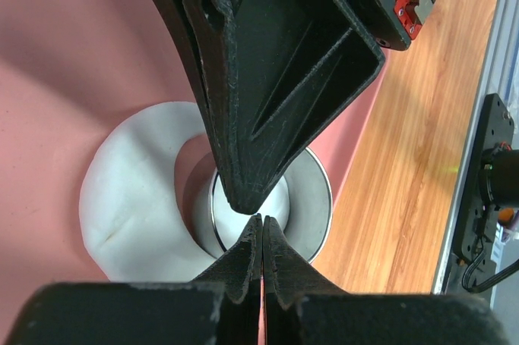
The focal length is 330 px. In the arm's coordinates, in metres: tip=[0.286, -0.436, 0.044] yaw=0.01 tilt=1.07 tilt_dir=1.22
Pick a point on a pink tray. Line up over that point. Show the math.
Pink tray: pixel (55, 66)
Going straight down, the gripper lands at: (227, 220)
Gap right in the picture ~ -0.083 m
Gap up in the picture ~ 0.063 m
Picture right, in the arm's axes = (cos(yaw), sin(yaw)) = (cos(0.01), sin(0.01)) = (1.000, 0.010)
Picture up, in the arm's axes = (-sin(yaw), cos(yaw)) = (-0.010, 1.000)
Move = gap right * picture right + gap up * picture up = -0.083 * (1.000, 0.010) + 0.063 * (-0.010, 1.000) = (-0.084, 0.062) m
Target = tip + move = (0.286, -0.436) + (-0.084, 0.062) = (0.202, -0.374) m
Length of the move = sqrt((-0.084)**2 + 0.062**2) = 0.104 m
Lined up to begin with (within 0.02 m)? 0.104 >= 0.02, so no
